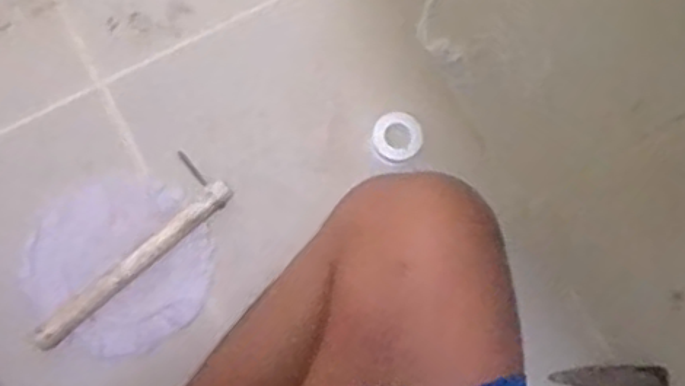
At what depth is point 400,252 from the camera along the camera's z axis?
65.6 cm

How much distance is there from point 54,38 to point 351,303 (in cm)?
44.9

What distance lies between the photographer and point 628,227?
85.5 cm

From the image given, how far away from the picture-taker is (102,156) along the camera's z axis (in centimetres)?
82.5

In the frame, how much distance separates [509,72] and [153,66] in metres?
0.366

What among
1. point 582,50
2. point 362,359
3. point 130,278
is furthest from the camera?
point 582,50

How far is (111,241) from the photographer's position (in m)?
0.801

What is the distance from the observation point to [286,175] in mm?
825

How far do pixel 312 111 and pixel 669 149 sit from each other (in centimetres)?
37.1

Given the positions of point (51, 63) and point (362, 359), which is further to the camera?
point (51, 63)

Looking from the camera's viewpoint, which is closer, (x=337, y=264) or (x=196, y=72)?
(x=337, y=264)

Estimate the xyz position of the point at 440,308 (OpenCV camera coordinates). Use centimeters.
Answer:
(7.6, 8.9, 64.6)

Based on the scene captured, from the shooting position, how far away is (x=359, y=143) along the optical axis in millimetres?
825

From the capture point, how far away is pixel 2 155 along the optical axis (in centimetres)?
82.4

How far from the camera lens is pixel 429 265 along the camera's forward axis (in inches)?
25.79

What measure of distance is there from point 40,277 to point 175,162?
16.8 cm

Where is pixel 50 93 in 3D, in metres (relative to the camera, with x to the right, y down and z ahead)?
(-0.306, -0.104, 0.870)

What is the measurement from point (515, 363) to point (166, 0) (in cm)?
50.3

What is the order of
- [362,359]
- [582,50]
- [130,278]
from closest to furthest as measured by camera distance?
1. [362,359]
2. [130,278]
3. [582,50]

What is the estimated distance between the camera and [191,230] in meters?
0.803

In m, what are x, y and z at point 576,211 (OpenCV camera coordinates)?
(0.237, 0.019, 0.849)

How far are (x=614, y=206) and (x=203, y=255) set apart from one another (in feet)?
1.370
